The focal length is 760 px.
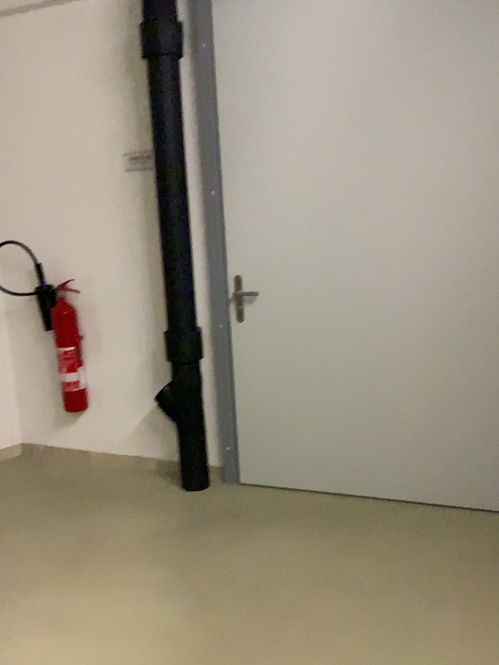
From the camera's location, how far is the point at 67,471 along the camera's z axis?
13.8 ft

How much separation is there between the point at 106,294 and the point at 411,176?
1767mm

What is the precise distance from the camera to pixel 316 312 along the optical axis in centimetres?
357

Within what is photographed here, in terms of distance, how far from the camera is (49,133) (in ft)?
13.4

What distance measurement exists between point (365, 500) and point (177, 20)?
2371 millimetres

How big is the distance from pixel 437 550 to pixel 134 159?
239cm

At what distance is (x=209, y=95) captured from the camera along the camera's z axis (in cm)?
359

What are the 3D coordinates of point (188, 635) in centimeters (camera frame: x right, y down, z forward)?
(-21, 105, 256)

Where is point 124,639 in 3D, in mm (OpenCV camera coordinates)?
(-433, 1058, 2559)

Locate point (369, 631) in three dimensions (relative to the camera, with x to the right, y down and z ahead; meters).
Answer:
(0.41, 1.02, 2.53)

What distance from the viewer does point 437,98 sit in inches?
125

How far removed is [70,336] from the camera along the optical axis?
428 centimetres

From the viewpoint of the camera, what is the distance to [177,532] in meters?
3.39

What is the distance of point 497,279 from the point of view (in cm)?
322

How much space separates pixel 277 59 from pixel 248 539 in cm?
212

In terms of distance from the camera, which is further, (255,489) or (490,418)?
(255,489)

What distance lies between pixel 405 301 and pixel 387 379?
375 millimetres

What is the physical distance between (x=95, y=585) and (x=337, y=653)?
40.7 inches

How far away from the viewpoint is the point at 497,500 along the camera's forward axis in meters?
3.38
